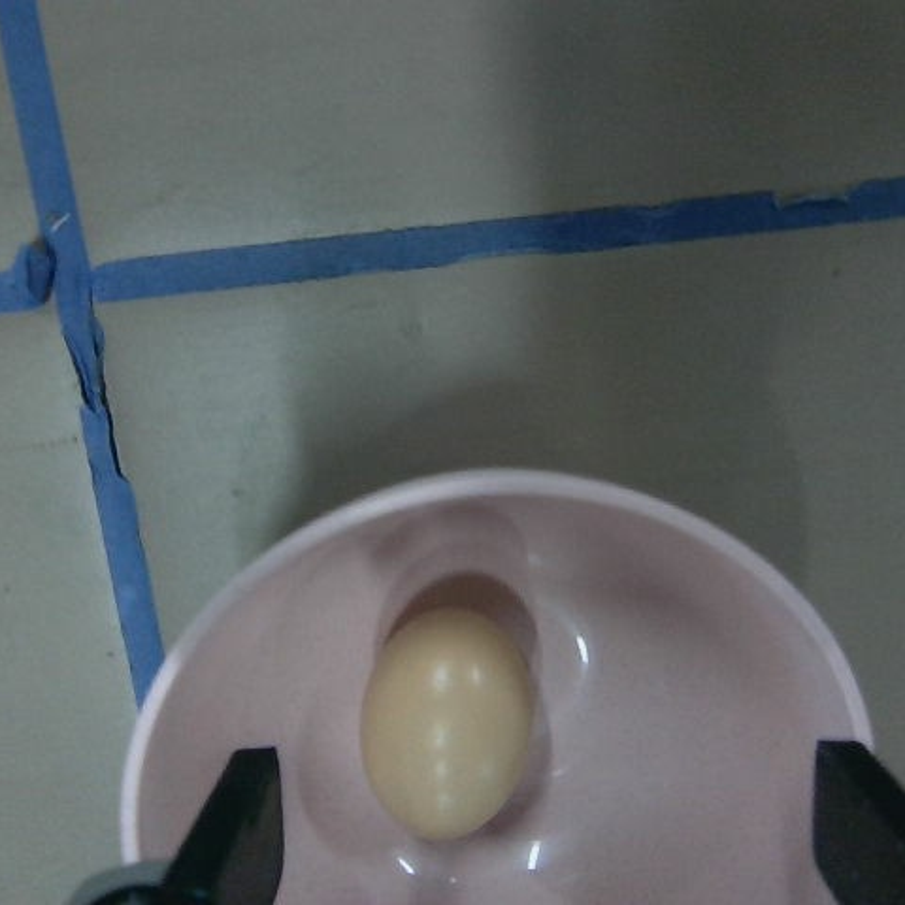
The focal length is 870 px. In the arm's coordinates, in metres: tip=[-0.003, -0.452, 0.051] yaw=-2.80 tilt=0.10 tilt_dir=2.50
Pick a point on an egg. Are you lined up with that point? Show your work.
Egg: at (449, 702)
Going straight down, the gripper lands at: (513, 651)
Gap right in the image ≈ -0.016 m
Gap up in the image ≈ -0.007 m
Image right, in the arm's axes = (cos(yaw), sin(yaw)) = (cos(-2.80), sin(-2.80)) = (-0.942, -0.335)
Image up, in the arm's axes = (-sin(yaw), cos(yaw)) = (0.335, -0.942)
Move = gap right × image right + gap up × image up = -0.016 × (-0.942, -0.335) + (-0.007) × (0.335, -0.942) = (0.013, 0.012) m
Goal = tip + move = (-0.003, -0.452) + (0.013, 0.012) = (0.010, -0.440) m
Length of the move = √(0.013² + 0.012²) = 0.018 m
Lined up (within 0.02 m)? 0.018 < 0.02, so yes
